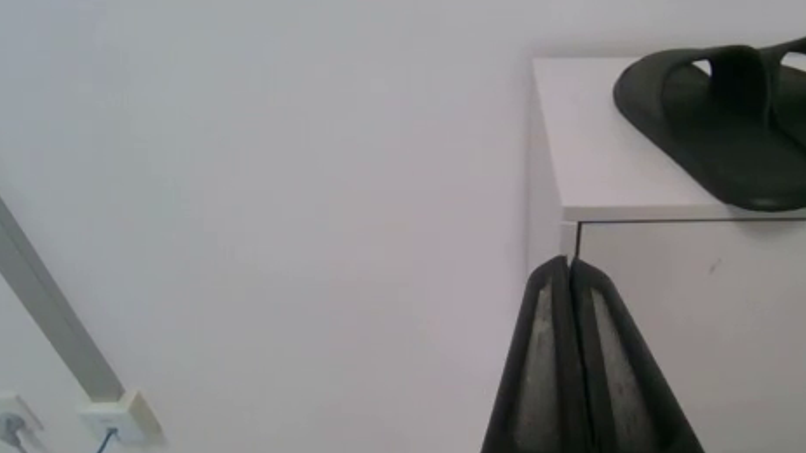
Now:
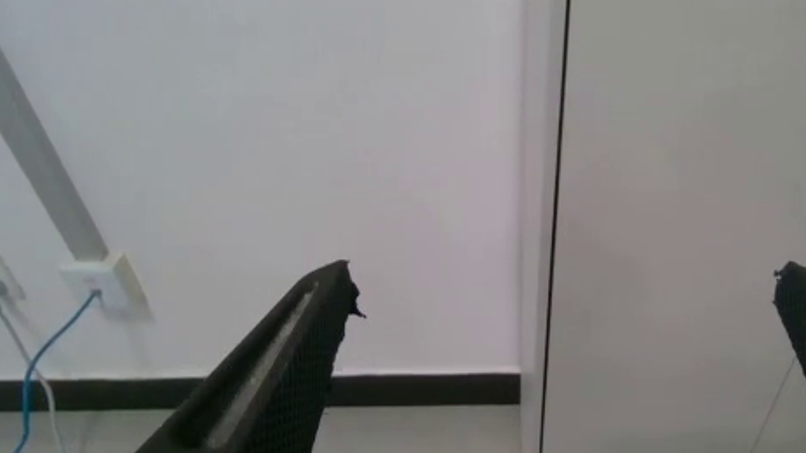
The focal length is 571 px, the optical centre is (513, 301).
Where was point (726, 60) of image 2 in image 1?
[726, 349]
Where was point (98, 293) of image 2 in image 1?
[114, 431]
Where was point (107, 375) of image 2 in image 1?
out of view
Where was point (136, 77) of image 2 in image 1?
[149, 252]
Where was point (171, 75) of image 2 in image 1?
[183, 249]
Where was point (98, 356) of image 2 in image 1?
out of view
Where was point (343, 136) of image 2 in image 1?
[352, 295]
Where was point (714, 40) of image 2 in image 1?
[715, 338]
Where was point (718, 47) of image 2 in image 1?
[718, 342]
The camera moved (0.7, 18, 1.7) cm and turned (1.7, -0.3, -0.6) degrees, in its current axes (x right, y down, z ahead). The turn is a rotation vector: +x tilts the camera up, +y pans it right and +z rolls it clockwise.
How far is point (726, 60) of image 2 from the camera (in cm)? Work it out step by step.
Match in image 1: (726, 349)
Lens distortion: small
With the camera's turn undone = (726, 349) rotated by (-1.7, 0.3, 0.6) degrees = (729, 368)
Parallax in y = 368 - 60 = 308 px
Pixels from centre = 368 - 301 = 67 px
Depth = (focal length * move down - pixels from centre * move ahead) / parallax = (571 * 18 - 67 * 1.7) / 308 = (10278 - 113.9) / 308 = 10164.1 / 308 = 33.0 cm
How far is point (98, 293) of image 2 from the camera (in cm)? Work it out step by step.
Match in image 1: (114, 431)
Lens distortion: small
With the camera's turn undone = (114, 431) rotated by (-1.7, 0.3, 0.6) degrees = (114, 444)
Parallax in y = 444 - 293 = 151 px
Pixels from centre = 444 - 301 = 143 px
Depth = (focal length * move down - pixels from centre * move ahead) / parallax = (571 * 18 - 143 * 1.7) / 151 = (10278 - 243.1) / 151 = 10034.9 / 151 = 66.5 cm
